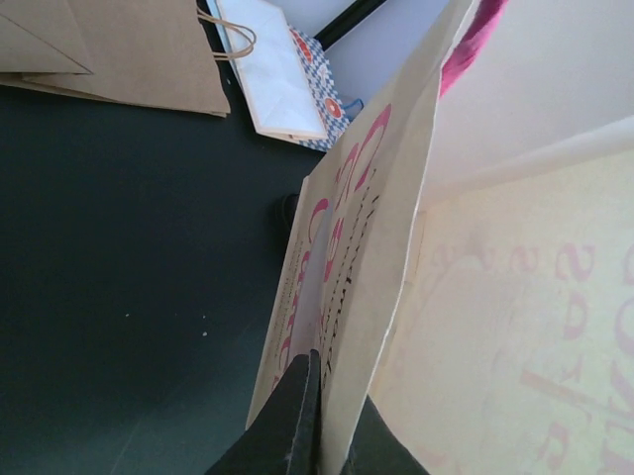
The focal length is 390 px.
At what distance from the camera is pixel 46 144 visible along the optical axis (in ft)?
1.109

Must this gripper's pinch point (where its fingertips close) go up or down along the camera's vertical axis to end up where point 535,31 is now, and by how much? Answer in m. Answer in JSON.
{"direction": "up", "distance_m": 0.107}

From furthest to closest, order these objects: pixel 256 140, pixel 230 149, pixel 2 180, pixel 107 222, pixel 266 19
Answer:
pixel 266 19 > pixel 256 140 > pixel 230 149 > pixel 107 222 > pixel 2 180

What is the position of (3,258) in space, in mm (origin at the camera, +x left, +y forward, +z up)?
(233, 283, -14)

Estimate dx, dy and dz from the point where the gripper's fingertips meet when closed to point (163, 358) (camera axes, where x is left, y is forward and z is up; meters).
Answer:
(0.140, 0.252, -0.074)

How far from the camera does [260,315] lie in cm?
45.5

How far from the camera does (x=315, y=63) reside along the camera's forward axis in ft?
2.561

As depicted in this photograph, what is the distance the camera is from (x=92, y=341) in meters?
0.308

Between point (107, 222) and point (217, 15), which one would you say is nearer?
point (107, 222)

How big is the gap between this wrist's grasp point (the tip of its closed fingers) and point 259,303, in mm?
375

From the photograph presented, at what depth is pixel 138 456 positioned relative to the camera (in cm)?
30.2

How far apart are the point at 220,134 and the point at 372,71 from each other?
463mm

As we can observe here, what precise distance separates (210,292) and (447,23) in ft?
1.269

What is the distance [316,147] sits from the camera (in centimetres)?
68.2

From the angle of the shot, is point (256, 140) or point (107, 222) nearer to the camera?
point (107, 222)

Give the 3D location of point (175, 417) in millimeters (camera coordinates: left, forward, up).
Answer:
(125, 336, -155)

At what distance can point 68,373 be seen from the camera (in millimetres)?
287

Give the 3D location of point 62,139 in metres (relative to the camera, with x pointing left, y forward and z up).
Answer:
(0.234, 0.352, 0.092)

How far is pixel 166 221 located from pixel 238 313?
0.411ft

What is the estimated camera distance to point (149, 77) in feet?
1.461

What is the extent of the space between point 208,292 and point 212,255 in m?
0.044

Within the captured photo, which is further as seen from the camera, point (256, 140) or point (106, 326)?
point (256, 140)

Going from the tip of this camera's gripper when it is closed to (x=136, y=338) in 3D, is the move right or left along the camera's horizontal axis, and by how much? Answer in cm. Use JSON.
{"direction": "left", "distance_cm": 15.9}

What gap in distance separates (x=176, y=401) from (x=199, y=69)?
405 millimetres

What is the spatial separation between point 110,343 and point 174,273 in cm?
9.3

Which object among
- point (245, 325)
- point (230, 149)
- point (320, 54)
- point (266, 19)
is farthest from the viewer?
point (320, 54)

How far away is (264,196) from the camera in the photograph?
54.4 centimetres
